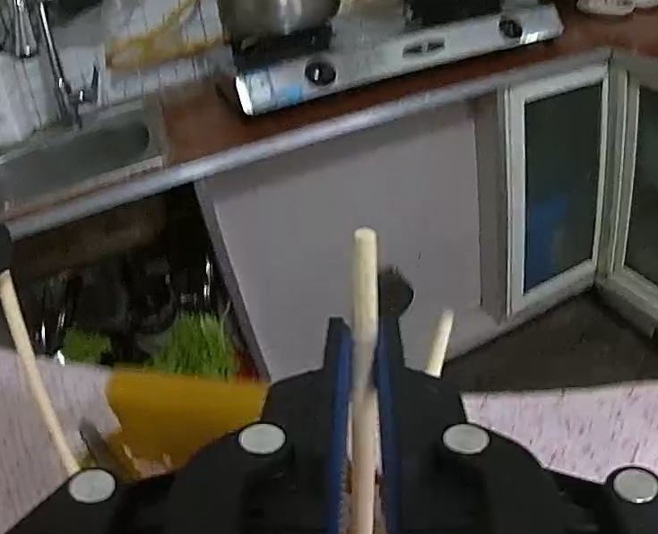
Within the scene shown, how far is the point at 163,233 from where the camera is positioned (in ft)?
3.273

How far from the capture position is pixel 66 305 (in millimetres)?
1276

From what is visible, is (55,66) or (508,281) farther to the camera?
(508,281)

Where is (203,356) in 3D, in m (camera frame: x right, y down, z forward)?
(-0.256, 0.185, 1.099)

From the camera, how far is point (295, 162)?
0.965 m

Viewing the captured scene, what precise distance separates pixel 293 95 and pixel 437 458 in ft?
2.906

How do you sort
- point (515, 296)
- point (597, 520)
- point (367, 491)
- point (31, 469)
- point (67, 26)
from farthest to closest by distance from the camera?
point (515, 296)
point (67, 26)
point (31, 469)
point (367, 491)
point (597, 520)

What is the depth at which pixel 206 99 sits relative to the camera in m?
1.119

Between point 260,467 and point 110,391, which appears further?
point 110,391

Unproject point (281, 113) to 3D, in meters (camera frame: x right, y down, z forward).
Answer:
(-0.085, -0.267, 0.936)

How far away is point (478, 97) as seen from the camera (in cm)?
103.8

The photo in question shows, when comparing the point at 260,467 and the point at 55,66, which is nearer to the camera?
the point at 260,467

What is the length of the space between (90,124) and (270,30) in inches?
19.12

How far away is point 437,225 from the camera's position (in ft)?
3.857

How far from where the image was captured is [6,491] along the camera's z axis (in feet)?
1.179

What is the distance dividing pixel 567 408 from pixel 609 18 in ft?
4.344

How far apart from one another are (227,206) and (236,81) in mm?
215

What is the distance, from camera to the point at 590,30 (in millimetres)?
1163

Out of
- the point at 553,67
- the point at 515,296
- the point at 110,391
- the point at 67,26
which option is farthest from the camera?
the point at 515,296

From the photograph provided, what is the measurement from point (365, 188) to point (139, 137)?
0.453 meters

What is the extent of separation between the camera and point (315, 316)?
1152 millimetres

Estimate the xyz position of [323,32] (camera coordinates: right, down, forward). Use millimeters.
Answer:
(-15, -455, 1010)

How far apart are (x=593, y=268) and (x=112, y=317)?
122.5cm
